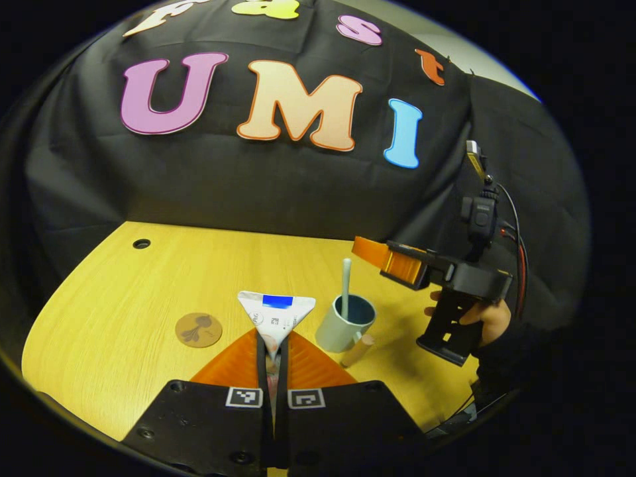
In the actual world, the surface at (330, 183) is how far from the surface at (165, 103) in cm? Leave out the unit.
55.7
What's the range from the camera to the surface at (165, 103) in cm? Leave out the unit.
33.8
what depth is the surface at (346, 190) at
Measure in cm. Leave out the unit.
66.5
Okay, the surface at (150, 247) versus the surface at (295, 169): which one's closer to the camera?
surface at (150, 247)
